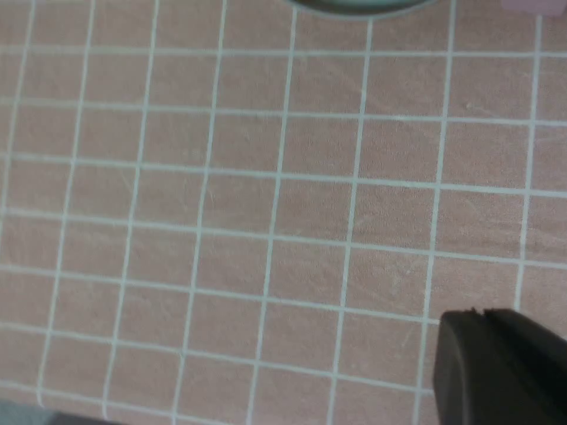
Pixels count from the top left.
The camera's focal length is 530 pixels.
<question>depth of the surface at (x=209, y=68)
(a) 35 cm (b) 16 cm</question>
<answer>(a)</answer>
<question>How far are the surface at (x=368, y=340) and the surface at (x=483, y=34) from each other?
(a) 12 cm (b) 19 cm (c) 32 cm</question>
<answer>(b)</answer>
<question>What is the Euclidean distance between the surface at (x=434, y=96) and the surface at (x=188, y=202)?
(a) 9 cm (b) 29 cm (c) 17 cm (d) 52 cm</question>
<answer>(c)</answer>
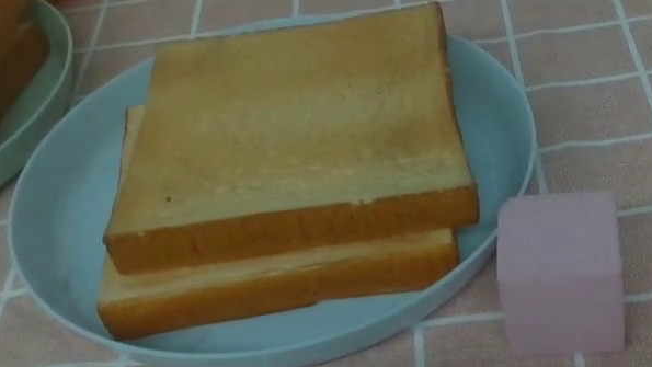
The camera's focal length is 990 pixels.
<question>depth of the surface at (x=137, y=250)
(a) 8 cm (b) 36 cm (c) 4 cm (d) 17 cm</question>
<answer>(b)</answer>
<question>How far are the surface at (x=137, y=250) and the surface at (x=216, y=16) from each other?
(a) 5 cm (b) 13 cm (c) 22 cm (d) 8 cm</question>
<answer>(c)</answer>
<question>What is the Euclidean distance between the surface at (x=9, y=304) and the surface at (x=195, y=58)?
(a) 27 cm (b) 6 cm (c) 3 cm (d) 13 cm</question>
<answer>(d)</answer>
